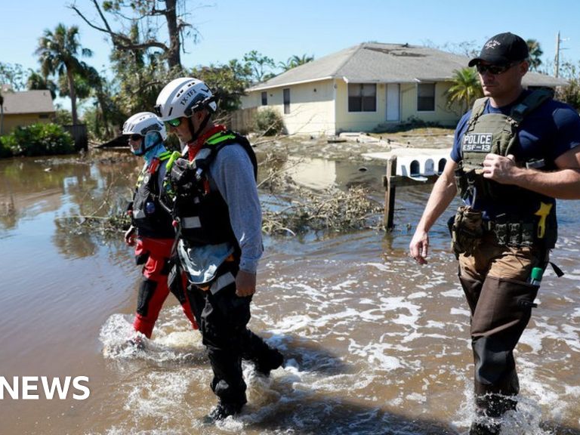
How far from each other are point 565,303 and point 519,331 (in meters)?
3.22

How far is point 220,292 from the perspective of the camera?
3.19m

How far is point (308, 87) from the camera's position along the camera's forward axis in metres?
30.9

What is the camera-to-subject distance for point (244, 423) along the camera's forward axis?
140 inches

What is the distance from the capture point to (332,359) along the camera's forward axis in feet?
15.1

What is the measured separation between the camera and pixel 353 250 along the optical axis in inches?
317

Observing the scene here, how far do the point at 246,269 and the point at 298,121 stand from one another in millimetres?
29736

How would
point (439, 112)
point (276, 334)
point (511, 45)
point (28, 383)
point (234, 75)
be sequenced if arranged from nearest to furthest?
1. point (511, 45)
2. point (28, 383)
3. point (276, 334)
4. point (234, 75)
5. point (439, 112)

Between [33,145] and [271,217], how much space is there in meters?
28.0

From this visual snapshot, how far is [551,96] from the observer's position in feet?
9.44

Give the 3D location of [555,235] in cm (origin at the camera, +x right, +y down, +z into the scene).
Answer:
(142, 10, 300)

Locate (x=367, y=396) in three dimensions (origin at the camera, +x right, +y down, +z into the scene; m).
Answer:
(0.56, 1.31, 3.99)

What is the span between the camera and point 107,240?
8994 millimetres

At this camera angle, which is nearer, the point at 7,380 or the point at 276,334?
the point at 7,380

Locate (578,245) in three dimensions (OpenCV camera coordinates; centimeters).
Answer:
(408, 40, 796)

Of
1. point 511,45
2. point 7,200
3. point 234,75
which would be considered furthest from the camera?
point 234,75

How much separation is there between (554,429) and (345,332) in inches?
79.8

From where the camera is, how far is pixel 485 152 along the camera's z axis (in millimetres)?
3022

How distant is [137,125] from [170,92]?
56.3 inches

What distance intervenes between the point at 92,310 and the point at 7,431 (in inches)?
94.3

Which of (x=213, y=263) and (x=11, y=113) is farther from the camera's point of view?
(x=11, y=113)

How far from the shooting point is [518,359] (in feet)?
14.7

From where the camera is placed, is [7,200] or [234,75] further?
[234,75]
